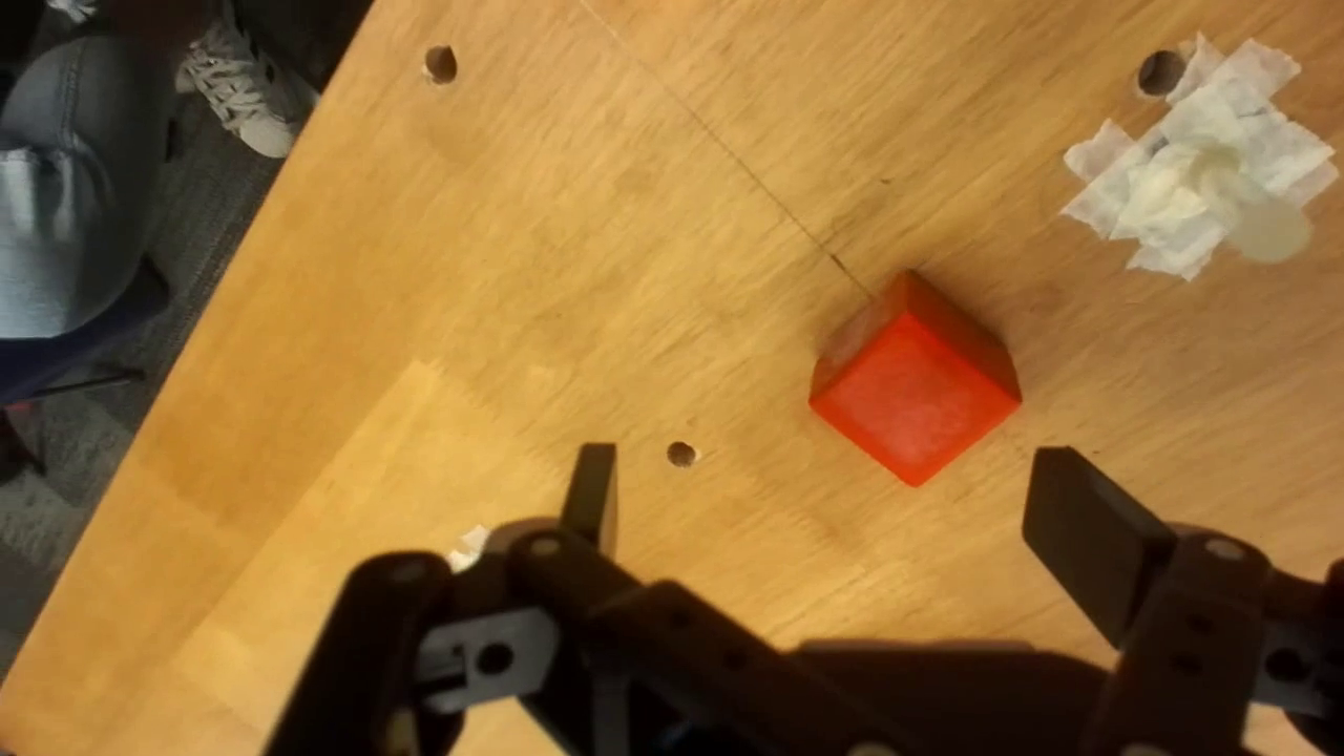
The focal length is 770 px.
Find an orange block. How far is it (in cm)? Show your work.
Position in the image: (917, 392)
Endpoints: (844, 325), (982, 435)
Span in the image = √((982 - 844)² + (435 - 325)²) = 176 px
Actual span ≈ 4.5 cm
Distance = focal length · actual span / span in the image = 770 · 4.5 / 176 = 19.7 cm
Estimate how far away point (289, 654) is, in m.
0.361
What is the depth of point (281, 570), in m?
0.333
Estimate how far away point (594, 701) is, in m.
0.098
